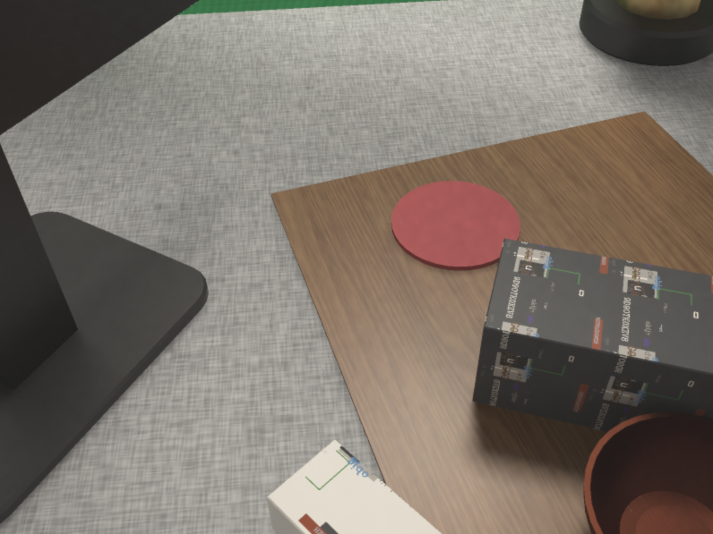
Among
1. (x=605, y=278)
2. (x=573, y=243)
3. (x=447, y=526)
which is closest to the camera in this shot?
(x=447, y=526)

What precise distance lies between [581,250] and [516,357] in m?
0.162

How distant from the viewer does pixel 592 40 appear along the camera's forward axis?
29.84 inches

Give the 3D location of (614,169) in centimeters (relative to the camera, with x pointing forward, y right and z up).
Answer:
(62.2, 20.7, 7.8)

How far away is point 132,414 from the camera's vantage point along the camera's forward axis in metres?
0.468

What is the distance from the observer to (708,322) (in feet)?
1.370

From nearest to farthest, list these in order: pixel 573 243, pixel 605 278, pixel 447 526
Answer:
pixel 447 526, pixel 605 278, pixel 573 243

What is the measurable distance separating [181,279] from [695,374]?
32.7 centimetres

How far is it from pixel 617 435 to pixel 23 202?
0.342 meters

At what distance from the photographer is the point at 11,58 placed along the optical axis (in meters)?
0.419

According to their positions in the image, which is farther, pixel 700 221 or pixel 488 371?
pixel 700 221

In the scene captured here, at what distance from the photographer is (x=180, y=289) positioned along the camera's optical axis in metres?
0.527

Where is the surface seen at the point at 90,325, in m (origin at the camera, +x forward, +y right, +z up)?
(0.506, -0.174, -0.038)

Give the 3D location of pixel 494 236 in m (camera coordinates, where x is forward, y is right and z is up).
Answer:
(0.563, 0.100, 0.022)

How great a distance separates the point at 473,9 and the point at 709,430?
55.2cm

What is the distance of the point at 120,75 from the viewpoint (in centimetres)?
74.0

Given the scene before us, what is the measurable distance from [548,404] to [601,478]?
0.183ft

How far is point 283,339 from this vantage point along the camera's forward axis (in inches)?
19.98

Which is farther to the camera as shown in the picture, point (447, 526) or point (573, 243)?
point (573, 243)

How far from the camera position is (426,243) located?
55.9 cm

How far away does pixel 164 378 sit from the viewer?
0.487 meters

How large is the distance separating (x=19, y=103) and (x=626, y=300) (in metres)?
0.355
